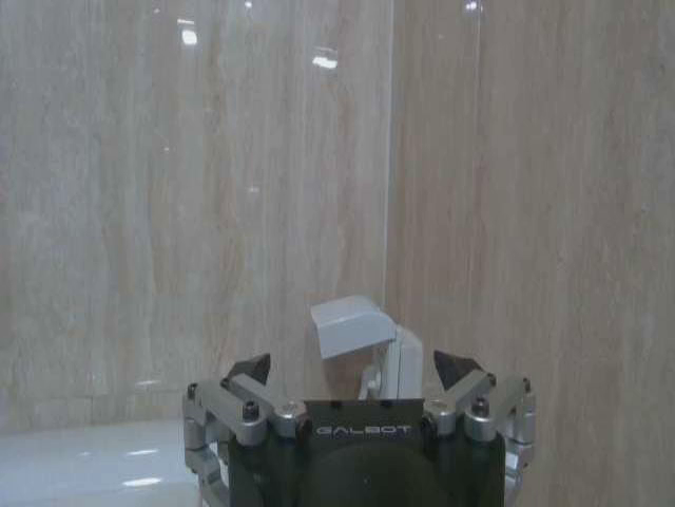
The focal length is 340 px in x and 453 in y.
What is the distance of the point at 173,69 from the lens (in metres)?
0.489

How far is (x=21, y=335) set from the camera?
438 millimetres

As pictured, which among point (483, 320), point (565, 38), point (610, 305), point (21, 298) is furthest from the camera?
point (21, 298)

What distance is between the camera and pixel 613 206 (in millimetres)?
245

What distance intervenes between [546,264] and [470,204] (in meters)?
0.122

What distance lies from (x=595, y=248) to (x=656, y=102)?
3.16 inches

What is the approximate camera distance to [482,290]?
38.7 centimetres

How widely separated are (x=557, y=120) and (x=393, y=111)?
297mm

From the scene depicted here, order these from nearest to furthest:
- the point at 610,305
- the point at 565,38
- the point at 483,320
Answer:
the point at 610,305 → the point at 565,38 → the point at 483,320

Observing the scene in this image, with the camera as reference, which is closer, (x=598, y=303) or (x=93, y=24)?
(x=598, y=303)

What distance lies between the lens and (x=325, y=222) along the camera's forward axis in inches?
20.70

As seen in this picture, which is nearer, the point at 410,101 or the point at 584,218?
the point at 584,218

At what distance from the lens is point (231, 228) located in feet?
1.632

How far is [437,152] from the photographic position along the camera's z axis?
1.583 ft

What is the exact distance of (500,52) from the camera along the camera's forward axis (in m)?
0.361

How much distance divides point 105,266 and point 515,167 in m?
0.517

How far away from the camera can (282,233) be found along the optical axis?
0.512 meters

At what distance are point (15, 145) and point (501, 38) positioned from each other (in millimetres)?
612

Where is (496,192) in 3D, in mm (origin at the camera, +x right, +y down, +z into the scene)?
(164, -54, 366)

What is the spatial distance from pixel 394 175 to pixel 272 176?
0.635 feet

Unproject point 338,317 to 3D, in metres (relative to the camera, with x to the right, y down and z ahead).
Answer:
(-0.007, 0.057, 0.456)

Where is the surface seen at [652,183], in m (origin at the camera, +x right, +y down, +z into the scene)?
(0.201, -0.038, 0.221)

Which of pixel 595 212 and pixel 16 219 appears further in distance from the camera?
pixel 16 219
